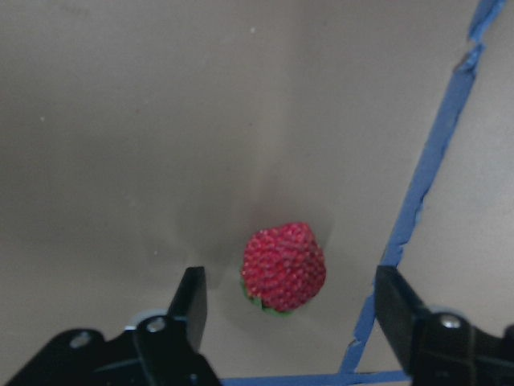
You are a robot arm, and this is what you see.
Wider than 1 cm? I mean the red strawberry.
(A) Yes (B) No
A
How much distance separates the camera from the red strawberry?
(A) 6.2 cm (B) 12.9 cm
B
